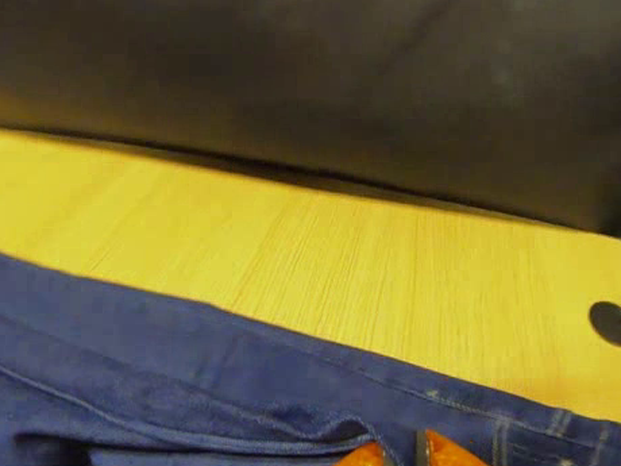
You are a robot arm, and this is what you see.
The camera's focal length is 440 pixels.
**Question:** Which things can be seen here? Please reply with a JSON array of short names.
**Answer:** ["blue fabric garment", "wood-grain tabletop", "dark backdrop", "dark round spot", "orange gripper tips"]

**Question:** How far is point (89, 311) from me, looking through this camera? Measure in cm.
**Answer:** 29.3 cm

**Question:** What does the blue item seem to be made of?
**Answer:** Denim-like fabric

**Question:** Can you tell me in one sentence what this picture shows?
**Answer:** A close view of blue fabric lying on a yellowish wood-grain surface, with a dark backdrop behind it and orange gripper tips at the bottom edge.

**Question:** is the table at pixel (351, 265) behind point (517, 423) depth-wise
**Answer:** yes

